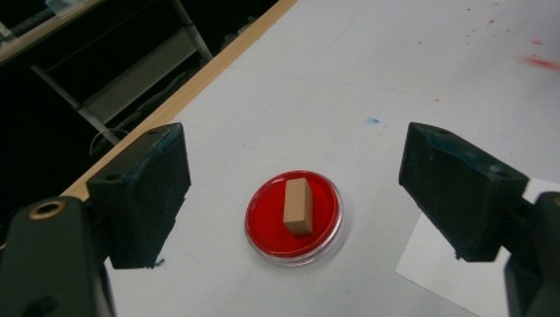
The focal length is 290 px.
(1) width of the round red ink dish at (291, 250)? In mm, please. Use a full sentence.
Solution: Measured across, the round red ink dish at (291, 250) comes to 76 mm.
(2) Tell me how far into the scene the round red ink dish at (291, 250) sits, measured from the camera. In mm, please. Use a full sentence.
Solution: The distance from the camera to the round red ink dish at (291, 250) is 204 mm.
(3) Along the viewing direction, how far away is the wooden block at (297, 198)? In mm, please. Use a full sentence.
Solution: The image puts the wooden block at (297, 198) at a depth of 202 mm.
